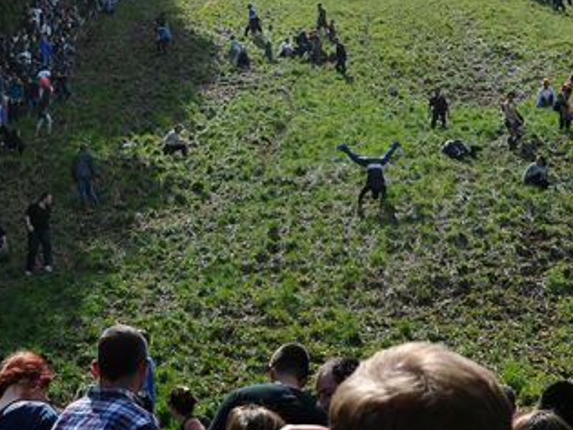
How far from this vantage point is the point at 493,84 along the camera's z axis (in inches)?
1358

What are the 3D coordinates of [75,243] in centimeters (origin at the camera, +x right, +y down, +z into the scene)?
(-466, 62, 2254)

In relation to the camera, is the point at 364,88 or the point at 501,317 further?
the point at 364,88

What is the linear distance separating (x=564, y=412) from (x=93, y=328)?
13.6 meters

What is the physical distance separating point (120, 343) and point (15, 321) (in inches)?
537

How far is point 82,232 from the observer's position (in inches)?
914

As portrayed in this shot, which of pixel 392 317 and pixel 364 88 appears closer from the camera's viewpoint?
pixel 392 317

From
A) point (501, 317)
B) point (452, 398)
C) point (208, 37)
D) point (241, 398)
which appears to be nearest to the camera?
point (452, 398)

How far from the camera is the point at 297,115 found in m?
31.6

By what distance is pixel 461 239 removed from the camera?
21.4 metres

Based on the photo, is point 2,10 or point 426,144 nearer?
point 426,144

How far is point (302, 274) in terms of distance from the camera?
20416 mm

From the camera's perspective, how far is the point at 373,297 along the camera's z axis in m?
19.2

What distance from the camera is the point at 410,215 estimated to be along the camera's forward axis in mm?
22863

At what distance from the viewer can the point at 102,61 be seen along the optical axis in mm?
37688

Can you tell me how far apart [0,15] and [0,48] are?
4762 mm

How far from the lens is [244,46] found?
39822 mm

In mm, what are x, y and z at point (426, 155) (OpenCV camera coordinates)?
(3762, -1586, 26634)

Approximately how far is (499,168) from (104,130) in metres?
11.8

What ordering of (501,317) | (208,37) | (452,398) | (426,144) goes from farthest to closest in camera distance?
(208,37), (426,144), (501,317), (452,398)

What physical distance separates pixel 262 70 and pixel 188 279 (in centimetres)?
1808

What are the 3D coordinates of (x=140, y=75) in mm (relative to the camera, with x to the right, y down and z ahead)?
(-5173, -4976, 36144)

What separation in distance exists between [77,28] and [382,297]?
25576 mm
